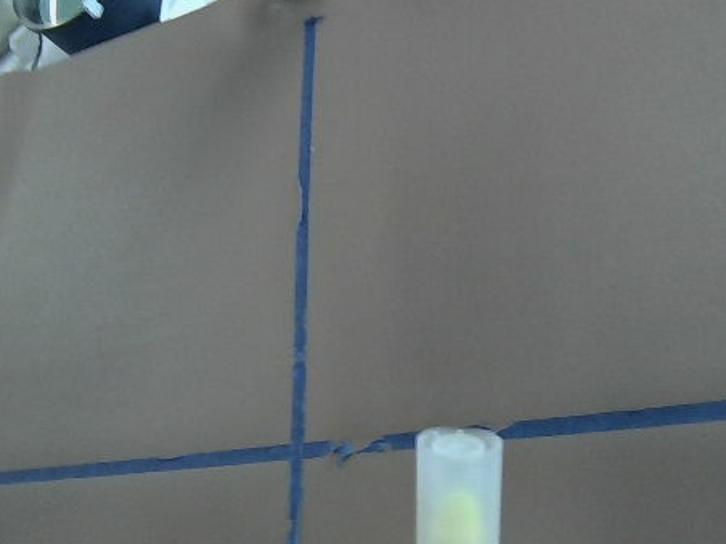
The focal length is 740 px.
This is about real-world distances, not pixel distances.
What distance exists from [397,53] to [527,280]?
0.221m

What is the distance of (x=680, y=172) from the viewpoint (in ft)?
1.389

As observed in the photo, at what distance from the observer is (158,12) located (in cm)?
79.7

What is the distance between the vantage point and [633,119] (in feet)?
1.477

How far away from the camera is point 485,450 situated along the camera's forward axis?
13.7 cm

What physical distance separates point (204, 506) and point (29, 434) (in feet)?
0.610

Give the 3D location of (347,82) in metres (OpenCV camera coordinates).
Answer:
(-0.011, -0.145, 0.573)

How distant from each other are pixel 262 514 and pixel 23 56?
2.401 feet

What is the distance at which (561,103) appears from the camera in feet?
1.571

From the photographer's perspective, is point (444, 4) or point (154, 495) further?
point (444, 4)

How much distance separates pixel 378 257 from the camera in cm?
49.4

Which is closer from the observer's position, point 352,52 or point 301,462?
point 301,462

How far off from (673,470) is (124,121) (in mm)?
544

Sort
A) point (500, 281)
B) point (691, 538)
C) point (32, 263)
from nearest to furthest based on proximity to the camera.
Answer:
point (691, 538), point (500, 281), point (32, 263)

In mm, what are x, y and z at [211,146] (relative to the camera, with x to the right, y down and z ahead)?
(-124, -102, 615)

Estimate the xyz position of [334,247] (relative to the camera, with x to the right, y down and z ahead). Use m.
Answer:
(-0.019, -0.017, 0.515)

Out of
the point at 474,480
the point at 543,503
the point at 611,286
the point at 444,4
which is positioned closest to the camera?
the point at 474,480

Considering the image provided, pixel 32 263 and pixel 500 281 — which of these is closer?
pixel 500 281

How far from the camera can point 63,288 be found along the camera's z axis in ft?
2.062

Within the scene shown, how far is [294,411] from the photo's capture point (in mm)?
475

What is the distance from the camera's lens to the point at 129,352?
0.563 metres

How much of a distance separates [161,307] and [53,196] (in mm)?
199

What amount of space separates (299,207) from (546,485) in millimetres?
267
